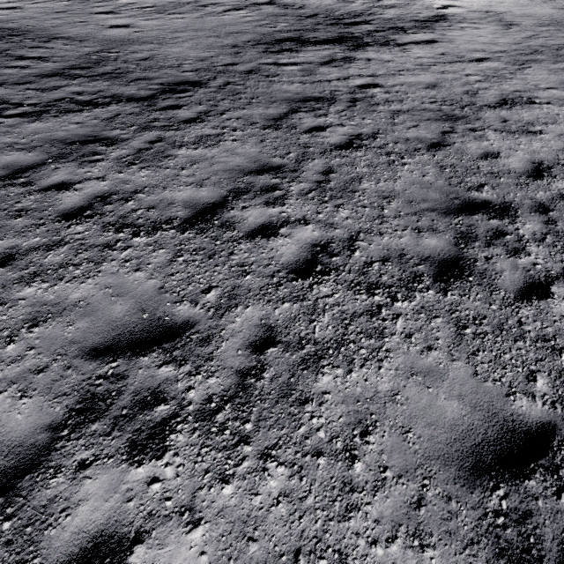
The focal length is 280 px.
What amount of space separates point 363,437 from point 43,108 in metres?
10.7

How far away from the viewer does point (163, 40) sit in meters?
12.0

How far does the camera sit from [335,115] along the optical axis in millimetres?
7785

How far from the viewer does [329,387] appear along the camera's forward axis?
3154 millimetres

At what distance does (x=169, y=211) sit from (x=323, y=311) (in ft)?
10.8

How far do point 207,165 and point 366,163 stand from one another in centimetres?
347

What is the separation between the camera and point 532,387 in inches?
126

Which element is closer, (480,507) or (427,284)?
(480,507)

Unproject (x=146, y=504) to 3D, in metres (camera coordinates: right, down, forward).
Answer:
(-1.19, 1.96, 2.49)

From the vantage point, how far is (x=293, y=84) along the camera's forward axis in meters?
9.26

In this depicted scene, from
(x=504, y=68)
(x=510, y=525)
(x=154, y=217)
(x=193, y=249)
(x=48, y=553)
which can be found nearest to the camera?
(x=48, y=553)

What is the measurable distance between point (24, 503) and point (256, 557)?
208 centimetres

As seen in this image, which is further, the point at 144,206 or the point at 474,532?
the point at 144,206

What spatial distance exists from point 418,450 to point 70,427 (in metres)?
3.49

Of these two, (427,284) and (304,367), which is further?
(427,284)

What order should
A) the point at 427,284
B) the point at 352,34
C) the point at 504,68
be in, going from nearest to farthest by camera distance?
the point at 427,284 → the point at 504,68 → the point at 352,34

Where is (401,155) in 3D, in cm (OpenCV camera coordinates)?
(276, -293, 653)

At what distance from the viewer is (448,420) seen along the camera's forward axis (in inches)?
117

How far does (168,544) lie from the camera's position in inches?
91.9

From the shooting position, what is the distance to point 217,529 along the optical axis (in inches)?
94.4

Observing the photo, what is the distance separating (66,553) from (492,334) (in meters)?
4.89

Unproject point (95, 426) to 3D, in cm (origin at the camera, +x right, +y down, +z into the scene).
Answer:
(-188, 146, 285)

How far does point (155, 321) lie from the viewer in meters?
3.61
